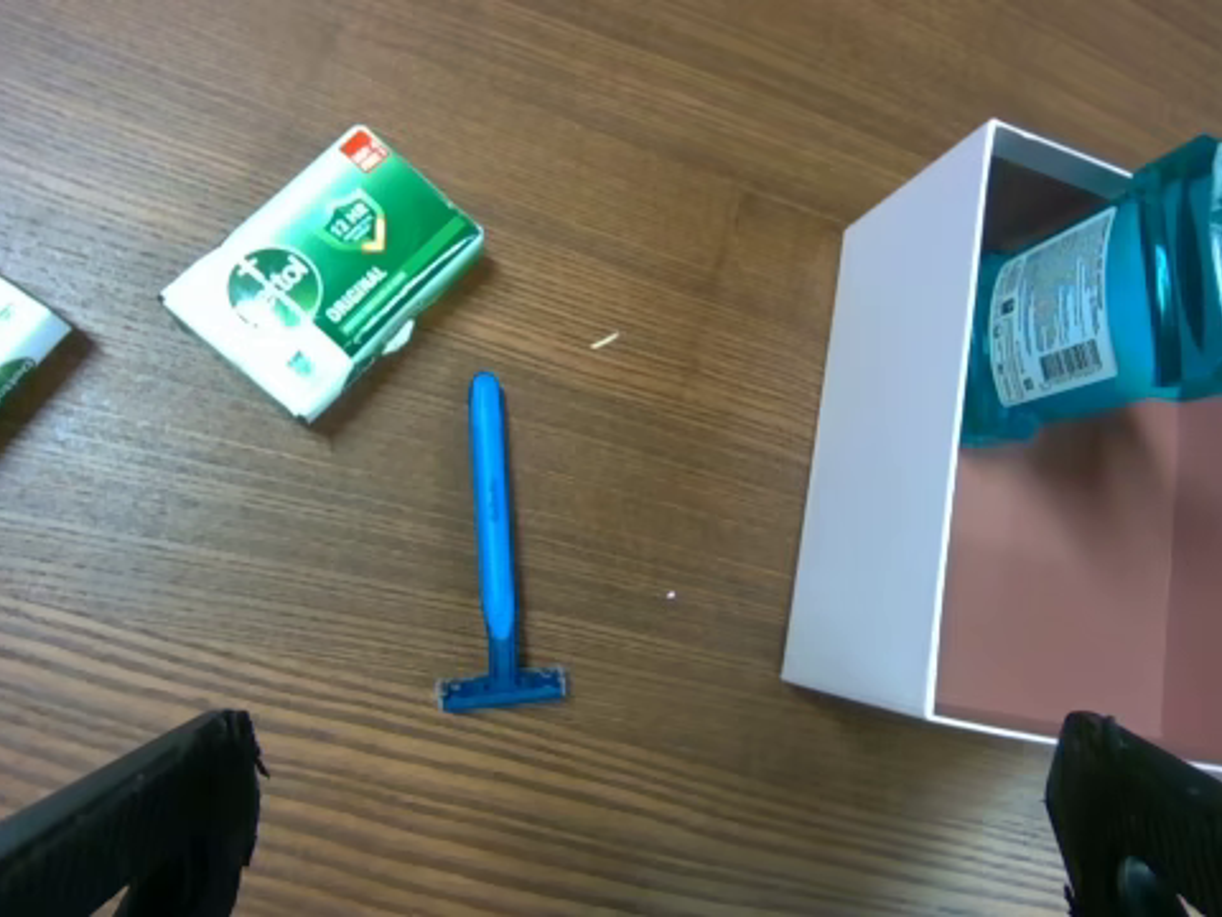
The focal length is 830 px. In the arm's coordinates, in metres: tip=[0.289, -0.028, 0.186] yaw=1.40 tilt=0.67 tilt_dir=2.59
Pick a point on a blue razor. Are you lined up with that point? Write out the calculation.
Blue razor: at (512, 686)
Where the gripper would land, going straight down: (489, 648)
Offset right in the image ≈ 0.009 m
Offset up in the image ≈ -0.013 m
Image right, in the arm's axes = (cos(yaw), sin(yaw)) = (cos(1.40), sin(1.40)) = (0.170, 0.985)
Image up, in the arm's axes = (-sin(yaw), cos(yaw)) = (-0.985, 0.170)
Move = offset right × image right + offset up × image up = 0.009 × (0.170, 0.985) + (-0.013) × (-0.985, 0.170) = (0.014, 0.007) m
Goal = tip + move = (0.289, -0.028) + (0.014, 0.007) = (0.303, -0.021) m
Distance to move = √(0.014² + 0.007²) = 0.016 m
Lined up (within 0.02 m)? 0.016 < 0.02, so yes
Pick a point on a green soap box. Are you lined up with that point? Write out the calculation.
Green soap box: at (304, 296)
Where the gripper would land, going straight down: (489, 648)
Offset right in the image ≈ -0.062 m
Offset up in the image ≈ 0.109 m
Image right, in the arm's axes = (cos(yaw), sin(yaw)) = (cos(1.40), sin(1.40)) = (0.170, 0.985)
Image up, in the arm's axes = (-sin(yaw), cos(yaw)) = (-0.985, 0.170)
Move = offset right × image right + offset up × image up = -0.062 × (0.170, 0.985) + 0.109 × (-0.985, 0.170) = (-0.118, -0.043) m
Goal = tip + move = (0.289, -0.028) + (-0.118, -0.043) = (0.171, -0.071) m
Distance to move = √((-0.118)² + (-0.043)²) = 0.126 m
Lined up (within 0.02 m)? 0.126 ≥ 0.02, so no
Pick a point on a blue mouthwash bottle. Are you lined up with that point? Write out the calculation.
Blue mouthwash bottle: at (1134, 309)
Where the gripper would land, going straight down: (489, 648)
Offset right in the image ≈ 0.185 m
Offset up in the image ≈ 0.107 m
Image right, in the arm's axes = (cos(yaw), sin(yaw)) = (cos(1.40), sin(1.40)) = (0.170, 0.985)
Image up, in the arm's axes = (-sin(yaw), cos(yaw)) = (-0.985, 0.170)
Move = offset right × image right + offset up × image up = 0.185 × (0.170, 0.985) + 0.107 × (-0.985, 0.170) = (-0.074, 0.200) m
Goal = tip + move = (0.289, -0.028) + (-0.074, 0.200) = (0.215, 0.172) m
Distance to move = √((-0.074)² + 0.200²) = 0.213 m
Lined up (within 0.02 m)? 0.213 ≥ 0.02, so no
